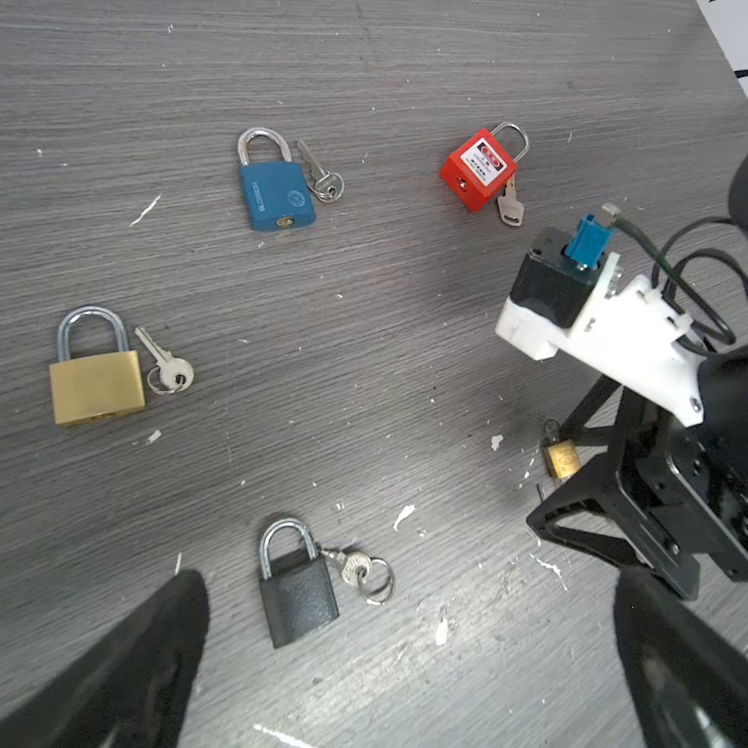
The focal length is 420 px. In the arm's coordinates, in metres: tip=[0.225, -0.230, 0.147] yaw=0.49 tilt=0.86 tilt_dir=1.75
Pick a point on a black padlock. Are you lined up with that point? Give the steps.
Black padlock: pixel (297, 593)
Where the gripper would land if it went straight down: (313, 555)
Offset right in the picture ≈ -0.007 m
Offset up in the picture ≈ -0.015 m
Picture right, in the arm's axes = (cos(yaw), sin(yaw)) = (cos(0.49), sin(0.49)) = (0.882, 0.471)
Picture up, in the arm's axes = (-sin(yaw), cos(yaw)) = (-0.471, 0.882)
Move = offset right × picture right + offset up × picture up = -0.007 × (0.882, 0.471) + (-0.015) × (-0.471, 0.882) = (0.001, -0.017) m
New position = tip + move = (0.225, -0.230) + (0.001, -0.017) = (0.226, -0.247) m
Distance to move = √(0.001² + (-0.017)²) = 0.017 m
Lined up (within 0.02 m)? 0.017 < 0.02, so yes
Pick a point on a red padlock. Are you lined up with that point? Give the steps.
Red padlock: pixel (479, 167)
Where the gripper would land if it went straight down: (313, 555)
Offset right in the picture ≈ 0.099 m
Offset up in the picture ≈ 0.239 m
Picture right, in the arm's axes = (cos(yaw), sin(yaw)) = (cos(0.49), sin(0.49)) = (0.882, 0.471)
Picture up, in the arm's axes = (-sin(yaw), cos(yaw)) = (-0.471, 0.882)
Move = offset right × picture right + offset up × picture up = 0.099 × (0.882, 0.471) + 0.239 × (-0.471, 0.882) = (-0.025, 0.257) m
New position = tip + move = (0.225, -0.230) + (-0.025, 0.257) = (0.200, 0.027) m
Distance to move = √((-0.025)² + 0.257²) = 0.258 m
Lined up (within 0.02 m)? 0.258 ≥ 0.02, so no
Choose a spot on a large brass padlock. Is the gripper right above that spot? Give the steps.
Large brass padlock: pixel (93, 383)
Where the gripper would land if it went straight down: (313, 555)
Offset right in the picture ≈ -0.106 m
Offset up in the picture ≈ 0.073 m
Picture right, in the arm's axes = (cos(yaw), sin(yaw)) = (cos(0.49), sin(0.49)) = (0.882, 0.471)
Picture up, in the arm's axes = (-sin(yaw), cos(yaw)) = (-0.471, 0.882)
Move = offset right × picture right + offset up × picture up = -0.106 × (0.882, 0.471) + 0.073 × (-0.471, 0.882) = (-0.128, 0.014) m
New position = tip + move = (0.225, -0.230) + (-0.128, 0.014) = (0.097, -0.216) m
Distance to move = √((-0.128)² + 0.014²) = 0.129 m
Lined up (within 0.02 m)? 0.129 ≥ 0.02, so no
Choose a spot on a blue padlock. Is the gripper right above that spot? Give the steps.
Blue padlock: pixel (280, 206)
Where the gripper would land if it went straight down: (313, 555)
Offset right in the picture ≈ -0.033 m
Offset up in the picture ≈ 0.178 m
Picture right, in the arm's axes = (cos(yaw), sin(yaw)) = (cos(0.49), sin(0.49)) = (0.882, 0.471)
Picture up, in the arm's axes = (-sin(yaw), cos(yaw)) = (-0.471, 0.882)
Move = offset right × picture right + offset up × picture up = -0.033 × (0.882, 0.471) + 0.178 × (-0.471, 0.882) = (-0.113, 0.141) m
New position = tip + move = (0.225, -0.230) + (-0.113, 0.141) = (0.112, -0.089) m
Distance to move = √((-0.113)² + 0.141²) = 0.181 m
Lined up (within 0.02 m)? 0.181 ≥ 0.02, so no
